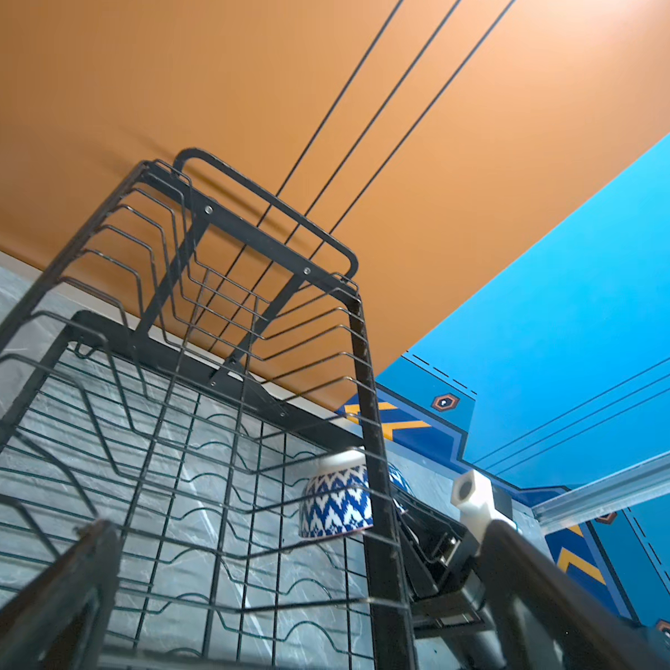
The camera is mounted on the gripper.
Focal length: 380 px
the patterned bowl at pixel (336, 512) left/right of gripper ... right
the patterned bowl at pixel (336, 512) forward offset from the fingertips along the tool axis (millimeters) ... 157
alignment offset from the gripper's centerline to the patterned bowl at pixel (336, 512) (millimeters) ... 31 to the right and 185 down
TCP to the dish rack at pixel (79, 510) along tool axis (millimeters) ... 175
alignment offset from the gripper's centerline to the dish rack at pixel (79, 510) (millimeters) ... 198 to the left and 202 down
